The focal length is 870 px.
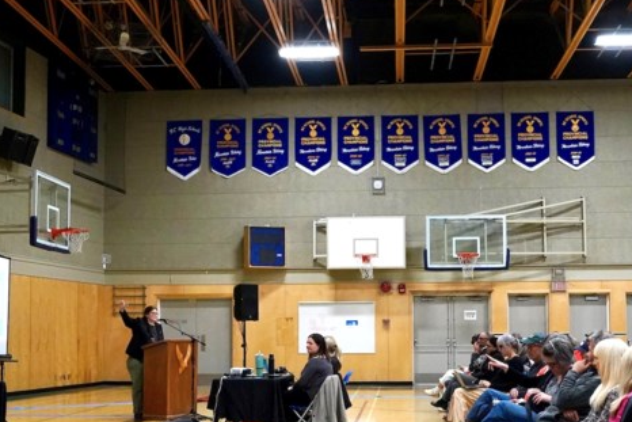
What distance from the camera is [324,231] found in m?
19.7

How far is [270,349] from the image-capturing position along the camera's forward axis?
19.6 metres

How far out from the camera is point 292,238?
19.8 metres

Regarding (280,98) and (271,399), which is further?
(280,98)

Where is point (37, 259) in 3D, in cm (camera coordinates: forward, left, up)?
(1703, 547, -96)

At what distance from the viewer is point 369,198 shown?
19801 mm

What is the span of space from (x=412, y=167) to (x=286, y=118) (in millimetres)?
3082

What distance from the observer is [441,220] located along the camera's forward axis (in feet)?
63.6

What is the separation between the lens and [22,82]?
16856 millimetres

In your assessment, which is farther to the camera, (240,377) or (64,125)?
(64,125)

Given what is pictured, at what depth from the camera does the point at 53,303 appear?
1759 centimetres

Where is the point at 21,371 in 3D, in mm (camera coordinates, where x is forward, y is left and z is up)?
(16107, 5522, -2995)

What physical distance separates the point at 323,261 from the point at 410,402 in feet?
15.8

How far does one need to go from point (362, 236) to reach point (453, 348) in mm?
3248

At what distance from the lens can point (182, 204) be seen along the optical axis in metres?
20.1

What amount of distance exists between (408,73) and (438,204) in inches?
117

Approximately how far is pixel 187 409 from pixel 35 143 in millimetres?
6776

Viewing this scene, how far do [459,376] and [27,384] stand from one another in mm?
8675

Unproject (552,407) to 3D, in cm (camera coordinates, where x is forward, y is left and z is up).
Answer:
(580, -158, -131)

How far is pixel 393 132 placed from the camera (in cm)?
1998
